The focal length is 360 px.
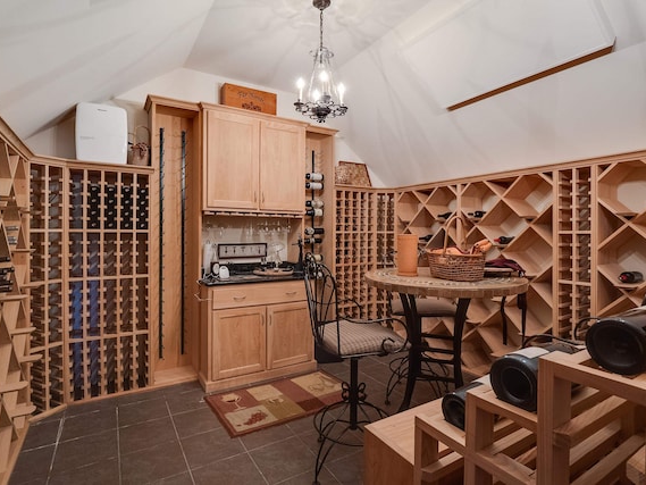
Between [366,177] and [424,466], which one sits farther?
[366,177]

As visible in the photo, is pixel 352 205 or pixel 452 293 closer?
pixel 452 293

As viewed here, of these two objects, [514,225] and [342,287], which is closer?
[514,225]

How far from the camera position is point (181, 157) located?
10.4ft

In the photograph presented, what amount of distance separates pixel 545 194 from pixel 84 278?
3602 millimetres

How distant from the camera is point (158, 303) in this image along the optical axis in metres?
3.08

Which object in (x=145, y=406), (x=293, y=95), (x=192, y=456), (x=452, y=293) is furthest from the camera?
(x=293, y=95)

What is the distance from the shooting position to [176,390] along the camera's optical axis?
286cm

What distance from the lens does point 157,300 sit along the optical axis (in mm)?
3065

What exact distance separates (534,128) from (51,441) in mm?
3782

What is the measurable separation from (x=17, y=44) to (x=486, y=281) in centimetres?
245

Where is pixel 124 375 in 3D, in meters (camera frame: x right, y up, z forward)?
(-1.60, -1.07, 2.89)

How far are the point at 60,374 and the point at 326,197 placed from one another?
2.70 meters

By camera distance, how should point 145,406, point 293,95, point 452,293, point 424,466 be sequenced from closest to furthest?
point 424,466 → point 452,293 → point 145,406 → point 293,95

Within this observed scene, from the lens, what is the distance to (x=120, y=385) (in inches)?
109

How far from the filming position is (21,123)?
2289mm

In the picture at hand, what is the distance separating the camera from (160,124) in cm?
309

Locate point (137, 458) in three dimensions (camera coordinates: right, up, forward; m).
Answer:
(-1.03, -1.20, 1.99)

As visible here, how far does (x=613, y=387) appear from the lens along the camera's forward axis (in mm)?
656

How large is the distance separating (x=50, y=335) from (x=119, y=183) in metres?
1.20

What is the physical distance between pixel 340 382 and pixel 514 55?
267 cm

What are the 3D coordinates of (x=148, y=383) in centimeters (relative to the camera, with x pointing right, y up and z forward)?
(-141, -113, 289)

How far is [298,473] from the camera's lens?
6.15 ft
